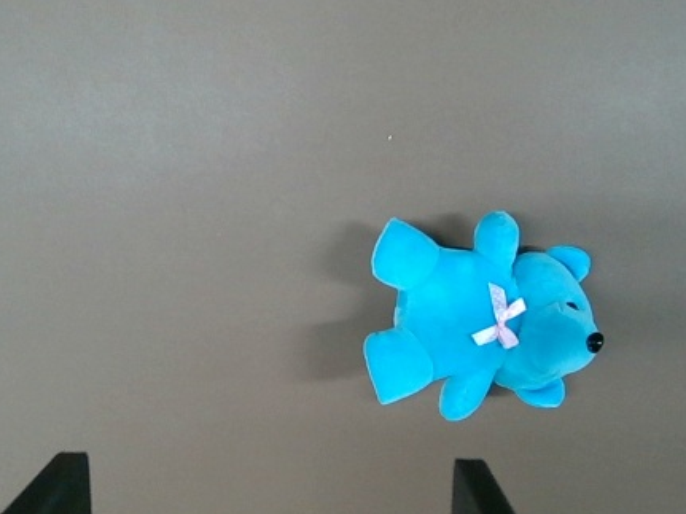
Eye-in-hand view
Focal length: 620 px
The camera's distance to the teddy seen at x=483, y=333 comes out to 516 mm.
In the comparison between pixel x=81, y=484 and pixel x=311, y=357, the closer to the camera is pixel x=81, y=484.
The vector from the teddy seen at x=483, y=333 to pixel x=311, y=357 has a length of 153 mm.
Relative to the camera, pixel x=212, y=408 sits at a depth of 566 mm.
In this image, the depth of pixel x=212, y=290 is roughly 548 mm.
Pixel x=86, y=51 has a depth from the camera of 512 mm.
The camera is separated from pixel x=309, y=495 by 581 mm.
